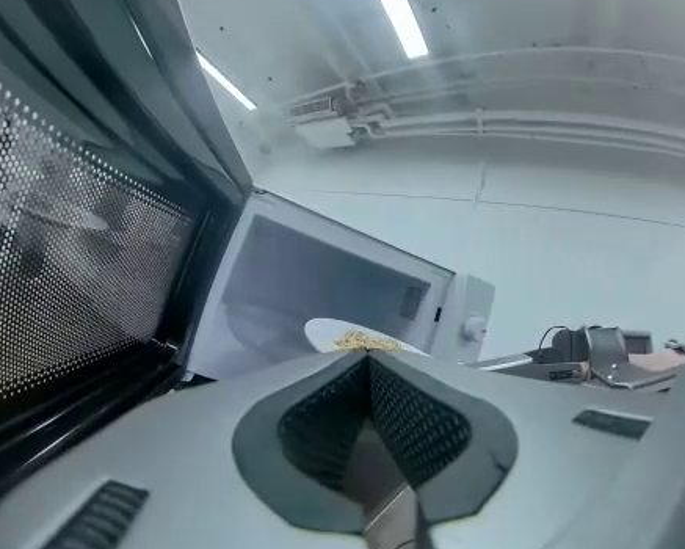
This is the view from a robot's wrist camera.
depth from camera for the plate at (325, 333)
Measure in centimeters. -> 21.7 cm
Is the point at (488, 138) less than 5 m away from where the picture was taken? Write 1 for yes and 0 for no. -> 1
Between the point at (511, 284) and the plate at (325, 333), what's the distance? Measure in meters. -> 2.185 m
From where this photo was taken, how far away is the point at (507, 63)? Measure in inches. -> 58.8 in
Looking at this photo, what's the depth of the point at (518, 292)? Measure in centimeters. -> 175.9 cm
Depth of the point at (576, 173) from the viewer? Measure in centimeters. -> 158.3 cm
